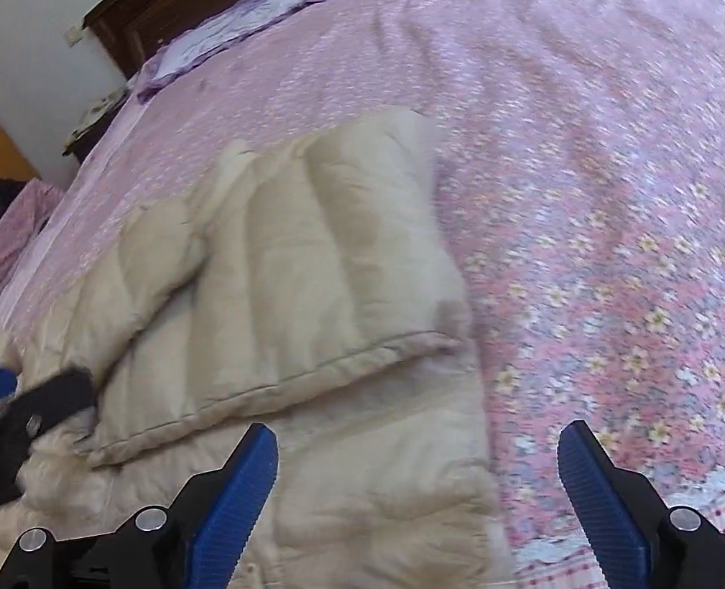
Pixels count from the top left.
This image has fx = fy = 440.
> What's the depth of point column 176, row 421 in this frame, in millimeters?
194
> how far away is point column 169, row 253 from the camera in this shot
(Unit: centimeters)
25
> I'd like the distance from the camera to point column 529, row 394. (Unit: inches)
6
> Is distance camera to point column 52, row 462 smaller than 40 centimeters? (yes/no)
yes
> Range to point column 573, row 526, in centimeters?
12
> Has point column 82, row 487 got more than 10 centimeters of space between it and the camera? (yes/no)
yes
